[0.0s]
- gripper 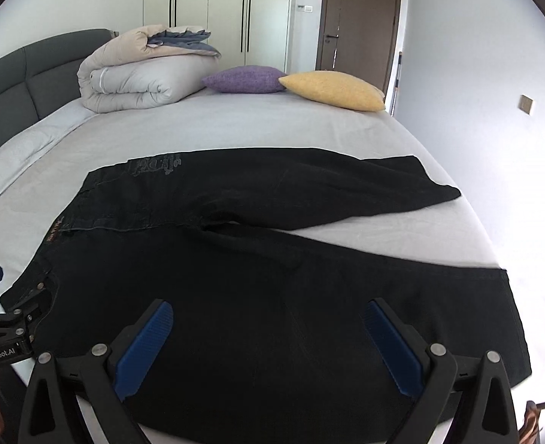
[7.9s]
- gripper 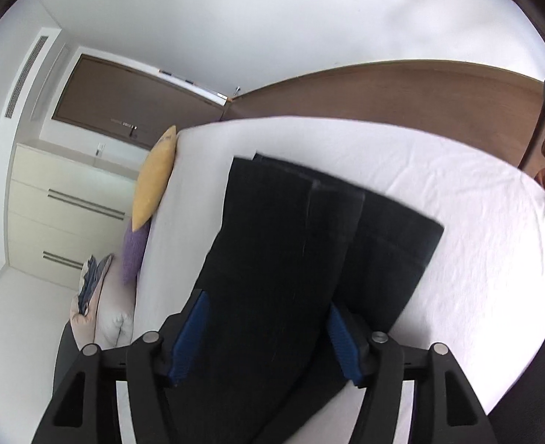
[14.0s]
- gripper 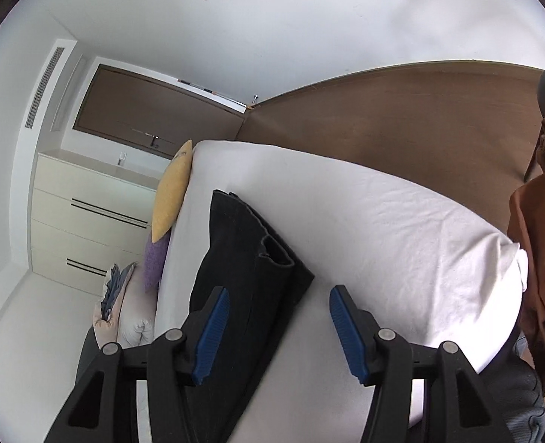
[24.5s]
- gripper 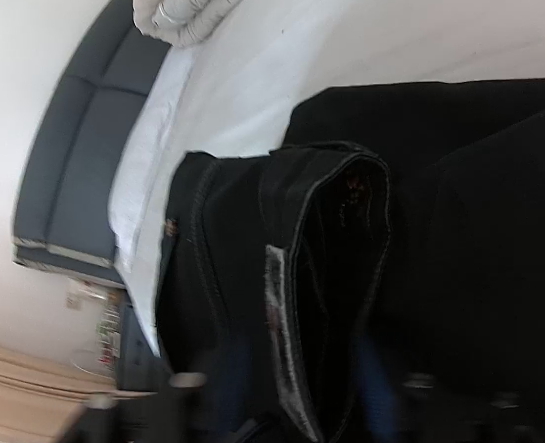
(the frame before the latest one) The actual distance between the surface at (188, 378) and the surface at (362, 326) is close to 3 inches.
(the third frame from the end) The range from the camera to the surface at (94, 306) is 36 inches.
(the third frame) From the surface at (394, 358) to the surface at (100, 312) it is 60 inches.
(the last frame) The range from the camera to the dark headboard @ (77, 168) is 52 inches.
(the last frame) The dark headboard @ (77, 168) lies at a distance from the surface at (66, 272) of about 21 inches.
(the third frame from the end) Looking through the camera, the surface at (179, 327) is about 3 inches away.
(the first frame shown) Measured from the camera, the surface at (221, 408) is 6 inches away.
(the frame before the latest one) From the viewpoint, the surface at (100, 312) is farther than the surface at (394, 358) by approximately 38 inches.
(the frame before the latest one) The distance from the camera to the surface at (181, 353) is 3 inches.
